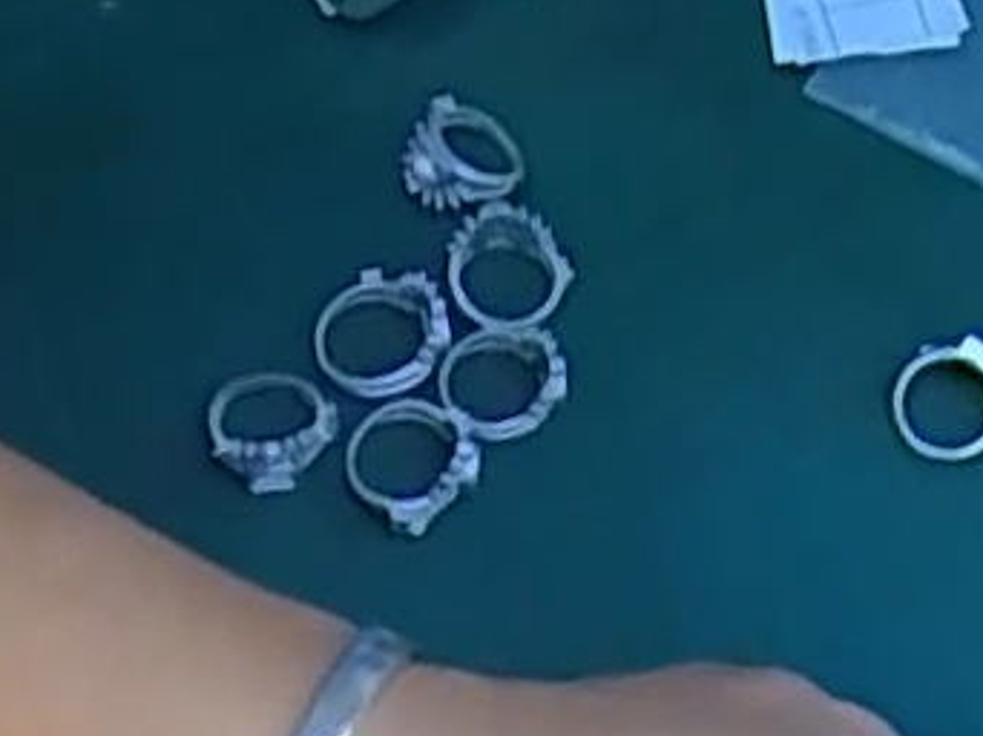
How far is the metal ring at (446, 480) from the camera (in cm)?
31.1
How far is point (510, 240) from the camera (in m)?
0.325
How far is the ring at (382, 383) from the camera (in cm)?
32.2
